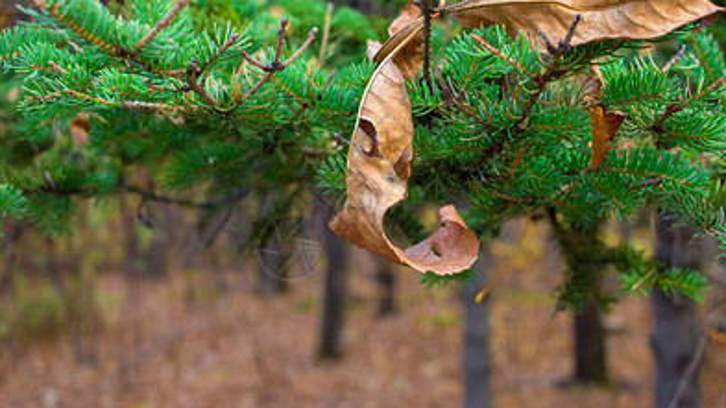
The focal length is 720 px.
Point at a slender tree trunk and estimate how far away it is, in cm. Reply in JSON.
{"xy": [333, 290], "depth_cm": 353.0}
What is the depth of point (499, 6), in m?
0.46
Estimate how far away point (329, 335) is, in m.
3.47
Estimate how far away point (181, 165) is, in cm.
65.9
